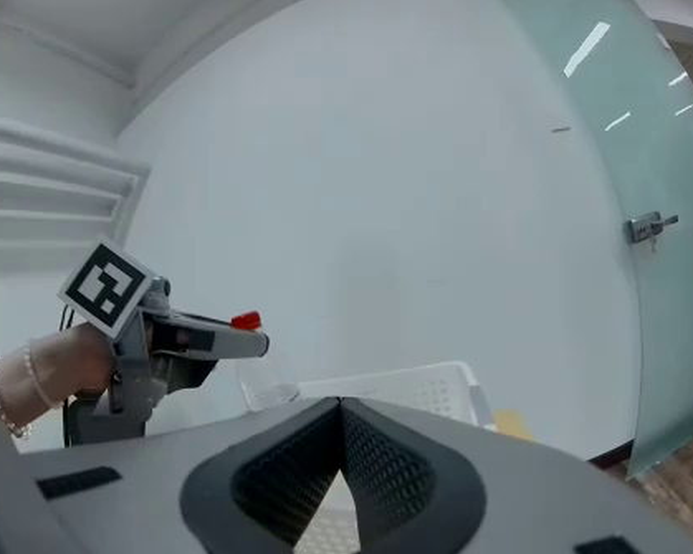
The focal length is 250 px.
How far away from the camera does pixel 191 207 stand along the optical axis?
1.065 m

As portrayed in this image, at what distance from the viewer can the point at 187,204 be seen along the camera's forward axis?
1.070 m

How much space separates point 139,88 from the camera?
1305 millimetres

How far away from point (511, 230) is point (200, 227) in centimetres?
126.0

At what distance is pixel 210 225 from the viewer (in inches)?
40.72

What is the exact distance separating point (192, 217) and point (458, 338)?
1.243m

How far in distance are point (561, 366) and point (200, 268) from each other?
4.958 feet

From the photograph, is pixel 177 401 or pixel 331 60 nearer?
pixel 331 60

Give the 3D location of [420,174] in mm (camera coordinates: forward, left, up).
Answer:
(780, -250, 343)

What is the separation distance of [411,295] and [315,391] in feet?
1.621

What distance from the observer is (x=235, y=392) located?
1.073m

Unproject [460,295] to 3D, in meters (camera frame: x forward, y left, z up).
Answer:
(0.773, -0.372, -0.061)

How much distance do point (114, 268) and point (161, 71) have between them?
7.064 ft

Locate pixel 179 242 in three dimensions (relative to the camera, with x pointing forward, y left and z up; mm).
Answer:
(1099, 830, 167)

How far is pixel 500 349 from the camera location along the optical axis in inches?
29.34

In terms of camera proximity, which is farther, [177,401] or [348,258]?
[177,401]

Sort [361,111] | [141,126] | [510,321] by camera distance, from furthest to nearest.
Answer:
[141,126]
[361,111]
[510,321]

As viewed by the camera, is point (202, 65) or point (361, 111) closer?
point (361, 111)

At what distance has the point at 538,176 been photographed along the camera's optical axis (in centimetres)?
67.4

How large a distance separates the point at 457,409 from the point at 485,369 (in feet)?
1.704

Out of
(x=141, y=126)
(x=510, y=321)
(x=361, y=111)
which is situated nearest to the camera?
(x=510, y=321)

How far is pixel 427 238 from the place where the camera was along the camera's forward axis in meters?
0.791

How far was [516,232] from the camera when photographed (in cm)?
71.0
